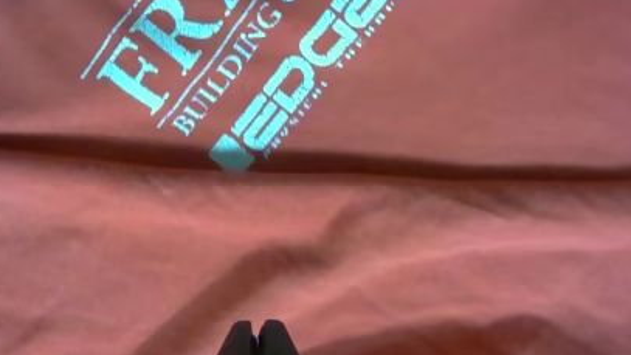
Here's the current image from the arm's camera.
Given 0.087 metres, is the surface at <606, 180> nearer the camera than that? (Y/N)
N.
Estimate the distance from the camera to the surface at <388, 28>.
Around 0.181 metres.
Let me know the depth of the surface at <382, 14>.
Around 0.179 metres.
dist the surface at <67, 129> to the surface at <382, 14>?
Around 0.121 metres.
please estimate depth for the surface at <360, 110>
Around 0.189 metres.
What's the range from the camera to the surface at <203, 255>?
Around 0.197 metres.
i need the depth for the surface at <67, 129>
Around 0.176 metres.
